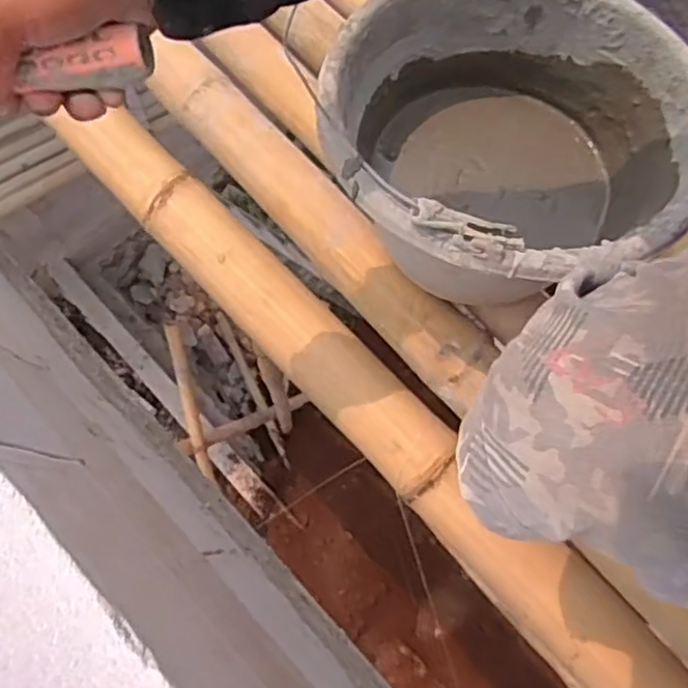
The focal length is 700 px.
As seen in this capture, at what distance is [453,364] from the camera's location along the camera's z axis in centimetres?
63.7

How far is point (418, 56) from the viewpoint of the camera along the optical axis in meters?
0.580

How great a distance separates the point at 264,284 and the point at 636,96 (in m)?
0.415

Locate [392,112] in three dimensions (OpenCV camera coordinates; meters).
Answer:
(0.043, -0.205, 0.599)

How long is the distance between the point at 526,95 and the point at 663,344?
43.6 cm

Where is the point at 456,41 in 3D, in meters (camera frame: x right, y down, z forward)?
(0.097, -0.259, 0.574)

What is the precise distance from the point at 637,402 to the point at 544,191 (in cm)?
39.6

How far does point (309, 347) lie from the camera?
74.4 cm

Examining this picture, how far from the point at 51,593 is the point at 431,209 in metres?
0.338

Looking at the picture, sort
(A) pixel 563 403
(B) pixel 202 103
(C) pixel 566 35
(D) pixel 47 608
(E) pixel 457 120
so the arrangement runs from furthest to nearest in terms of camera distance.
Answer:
1. (B) pixel 202 103
2. (E) pixel 457 120
3. (C) pixel 566 35
4. (D) pixel 47 608
5. (A) pixel 563 403

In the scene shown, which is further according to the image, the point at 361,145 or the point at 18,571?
the point at 361,145

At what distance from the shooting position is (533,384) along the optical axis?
269 mm

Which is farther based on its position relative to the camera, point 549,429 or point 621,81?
point 621,81

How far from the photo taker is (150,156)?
799 mm

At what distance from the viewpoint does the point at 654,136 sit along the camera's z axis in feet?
1.781

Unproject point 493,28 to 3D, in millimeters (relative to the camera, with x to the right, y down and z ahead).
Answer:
(127, -266, 563)

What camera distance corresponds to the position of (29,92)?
1.211ft

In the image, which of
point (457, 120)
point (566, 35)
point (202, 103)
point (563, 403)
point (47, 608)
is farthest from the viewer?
point (202, 103)

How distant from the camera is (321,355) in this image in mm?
744

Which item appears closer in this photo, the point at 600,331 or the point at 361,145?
the point at 600,331

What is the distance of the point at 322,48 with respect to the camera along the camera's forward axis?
2.317ft

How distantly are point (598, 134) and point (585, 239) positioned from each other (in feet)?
0.318

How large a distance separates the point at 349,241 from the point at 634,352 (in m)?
0.438
